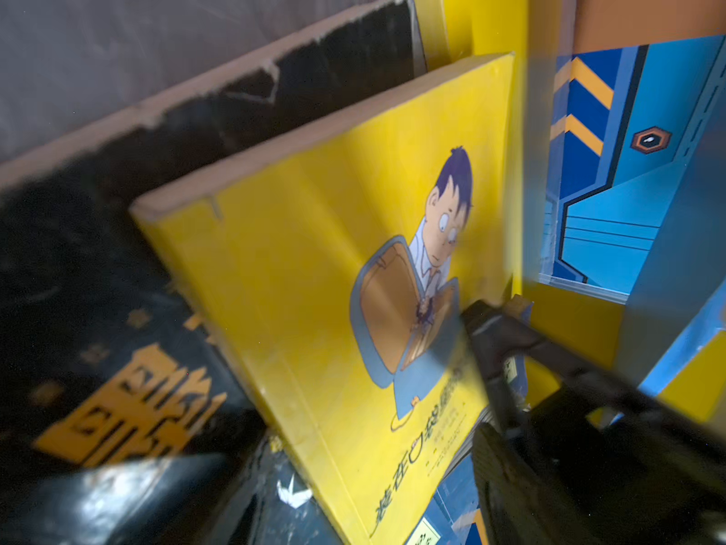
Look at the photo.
Is the target, the cartoon man @ (440,264), left or right of where the fingers are? right
How far does the hand have to reach forward to get level with the cartoon man @ (440,264) in millimeters? 50
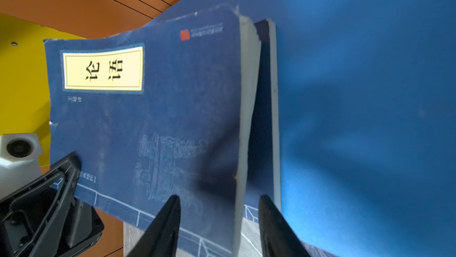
Is the target, the navy book @ (149,113), left or right of where the fingers are? left
How far does the hand have to reach forward to get level with the navy book @ (149,113) in millimeters? 50
